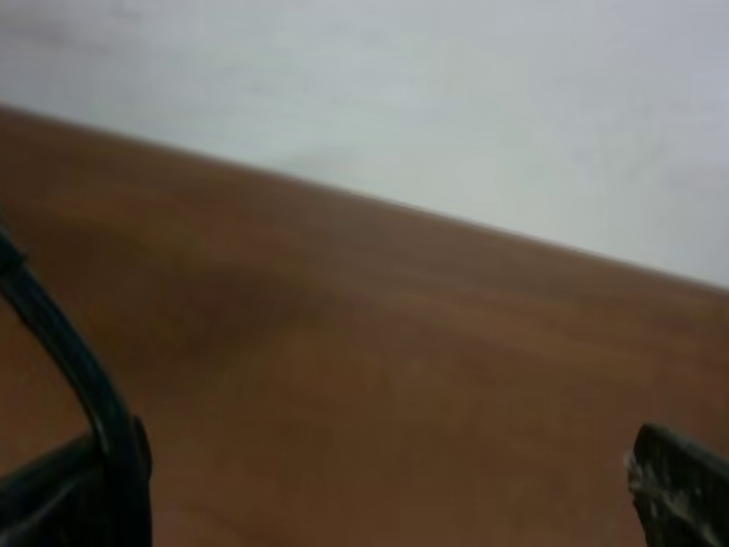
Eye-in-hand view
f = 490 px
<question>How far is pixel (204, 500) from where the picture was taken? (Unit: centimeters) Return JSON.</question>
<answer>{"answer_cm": 38.9}</answer>
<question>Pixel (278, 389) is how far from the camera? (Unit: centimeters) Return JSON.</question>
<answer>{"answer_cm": 44.7}</answer>
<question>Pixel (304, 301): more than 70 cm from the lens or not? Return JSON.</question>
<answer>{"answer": false}</answer>
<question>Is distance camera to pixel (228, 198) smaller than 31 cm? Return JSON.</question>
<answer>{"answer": false}</answer>
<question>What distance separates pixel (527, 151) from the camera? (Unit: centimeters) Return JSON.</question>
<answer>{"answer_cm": 48.0}</answer>
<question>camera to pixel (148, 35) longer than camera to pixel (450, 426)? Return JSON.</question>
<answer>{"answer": true}</answer>
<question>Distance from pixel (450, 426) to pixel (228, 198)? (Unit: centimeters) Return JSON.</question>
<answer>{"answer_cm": 37.6}</answer>
